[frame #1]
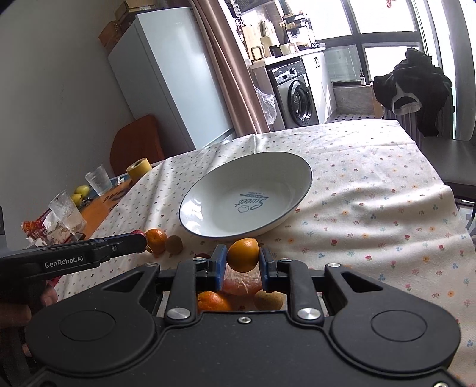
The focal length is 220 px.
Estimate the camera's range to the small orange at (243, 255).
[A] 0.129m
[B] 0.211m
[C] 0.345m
A
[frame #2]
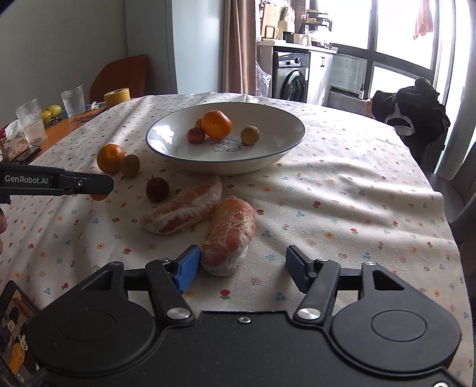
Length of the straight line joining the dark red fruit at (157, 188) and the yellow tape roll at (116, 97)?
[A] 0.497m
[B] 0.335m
A
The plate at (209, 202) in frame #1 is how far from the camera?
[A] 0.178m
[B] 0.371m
B
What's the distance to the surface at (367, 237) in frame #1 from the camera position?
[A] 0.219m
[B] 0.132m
A
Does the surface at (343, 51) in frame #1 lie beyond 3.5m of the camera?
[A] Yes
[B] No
B
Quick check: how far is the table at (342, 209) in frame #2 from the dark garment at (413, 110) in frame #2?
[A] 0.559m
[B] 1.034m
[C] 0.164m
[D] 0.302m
B
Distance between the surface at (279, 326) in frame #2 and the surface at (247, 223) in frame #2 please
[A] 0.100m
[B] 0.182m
A
